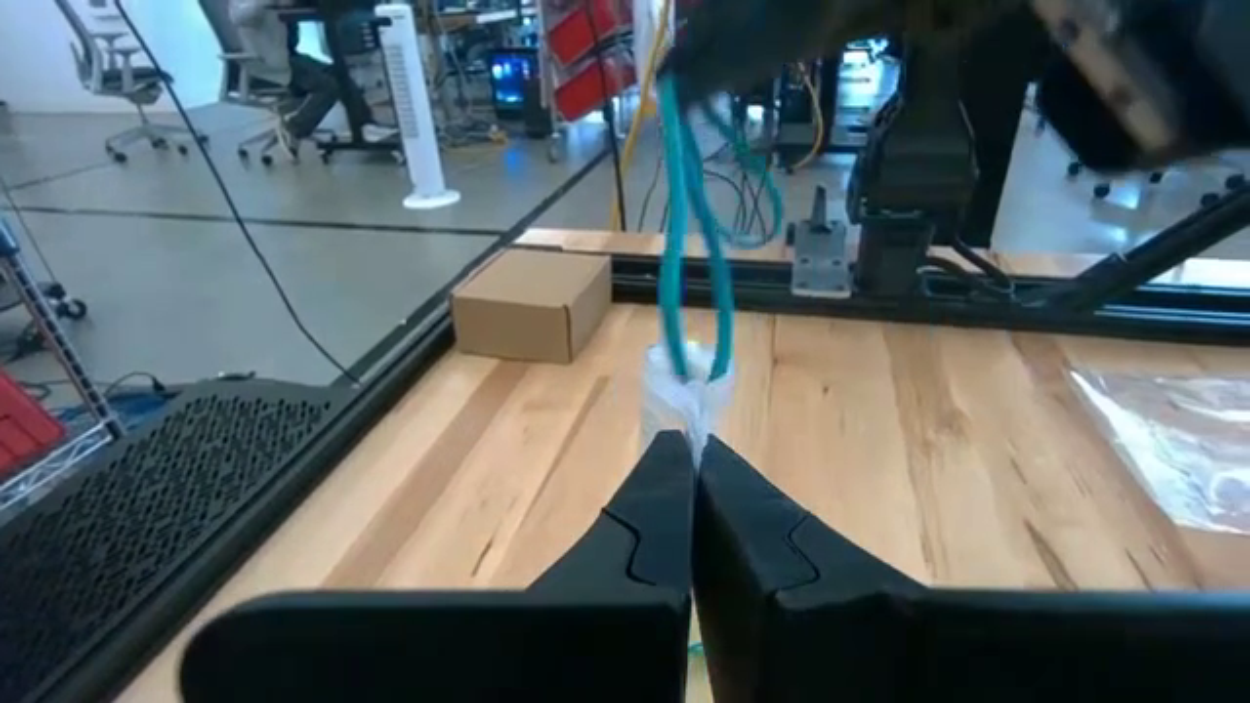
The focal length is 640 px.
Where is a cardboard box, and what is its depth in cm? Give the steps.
Pixel: (532, 303)
Edge pixels: (451, 300), (605, 310)
Size in pixels = √((605 − 451)² + (310 − 300)²) = 154 px
Real size ≈ 13.0 cm
Depth = focal length × real size ÷ size in pixels = 640 × 13.0 ÷ 154 = 54.0 cm
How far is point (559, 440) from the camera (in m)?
0.428
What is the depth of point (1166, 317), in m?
0.492
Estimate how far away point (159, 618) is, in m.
0.303
